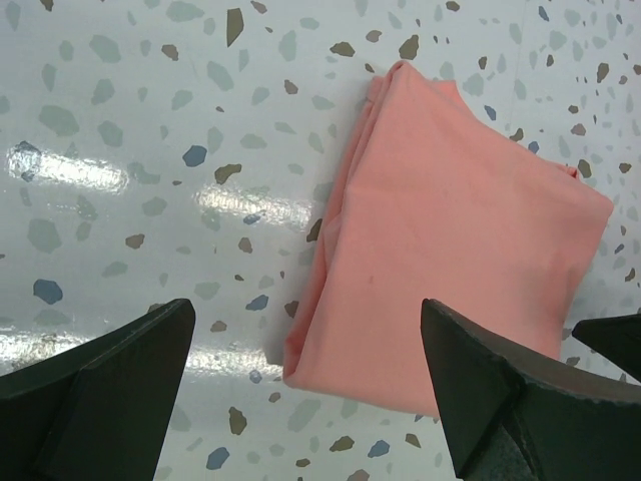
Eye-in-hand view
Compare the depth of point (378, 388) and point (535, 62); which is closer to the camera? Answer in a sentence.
Between point (378, 388) and point (535, 62), the lens is nearest to point (378, 388).
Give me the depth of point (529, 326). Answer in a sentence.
Point (529, 326) has a depth from the camera of 32.0 centimeters.
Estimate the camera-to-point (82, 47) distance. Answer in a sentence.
In this image, the depth of point (82, 47) is roughly 22.3 centimeters.
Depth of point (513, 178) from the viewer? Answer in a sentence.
The distance from the camera to point (513, 178) is 30.7 centimeters.
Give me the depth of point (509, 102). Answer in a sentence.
Looking through the camera, point (509, 102) is about 34.2 centimeters away.
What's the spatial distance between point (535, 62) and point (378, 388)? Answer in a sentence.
The straight-line distance between point (535, 62) and point (378, 388) is 32.0 centimeters.
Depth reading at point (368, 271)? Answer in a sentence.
Seen from the camera, point (368, 271) lies at a depth of 25.6 centimeters.
